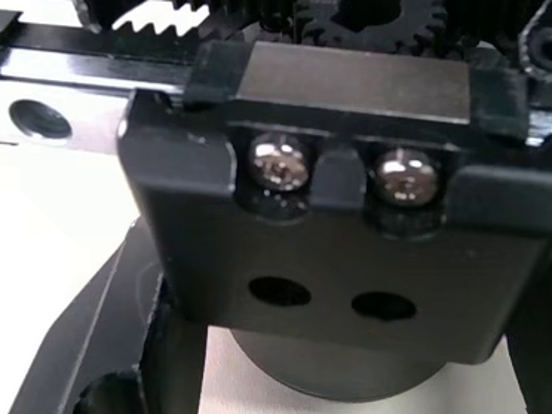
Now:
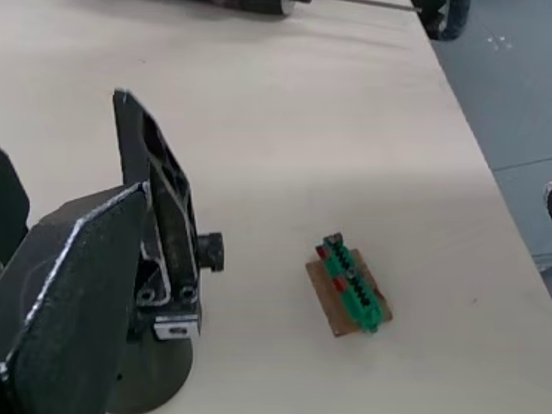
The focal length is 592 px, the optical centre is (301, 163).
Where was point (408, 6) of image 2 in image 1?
out of view
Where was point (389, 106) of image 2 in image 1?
out of view
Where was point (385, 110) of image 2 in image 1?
out of view
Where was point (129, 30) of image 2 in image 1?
out of view
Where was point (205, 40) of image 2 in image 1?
out of view
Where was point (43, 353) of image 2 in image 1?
on the gripper
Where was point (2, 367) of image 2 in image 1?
on the gripper
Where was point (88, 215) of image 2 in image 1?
on the gripper
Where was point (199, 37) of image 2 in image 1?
out of view
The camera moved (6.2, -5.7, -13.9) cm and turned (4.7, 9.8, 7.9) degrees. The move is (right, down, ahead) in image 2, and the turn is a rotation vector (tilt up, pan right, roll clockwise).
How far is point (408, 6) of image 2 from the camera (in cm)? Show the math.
Same point in image 1: out of view, so can't triangulate
Depth ≈ 44.5 cm
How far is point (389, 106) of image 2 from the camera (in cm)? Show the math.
Same point in image 1: out of view, so can't triangulate
Depth ≈ 36.6 cm
